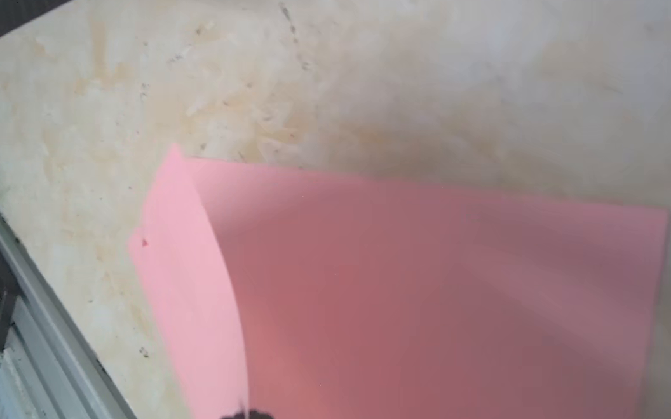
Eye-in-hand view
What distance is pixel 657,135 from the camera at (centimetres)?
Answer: 12.6 cm.
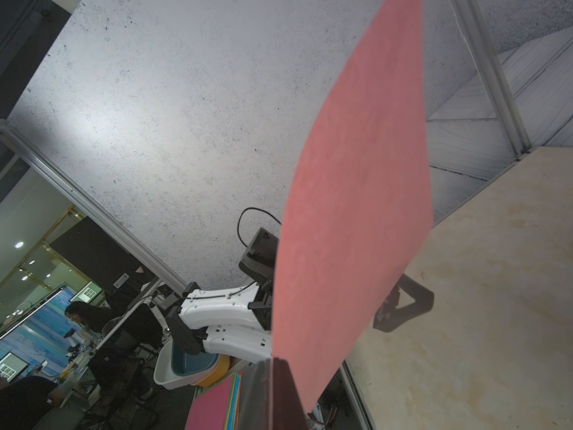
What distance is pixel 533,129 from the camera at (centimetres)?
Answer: 68.2 cm.
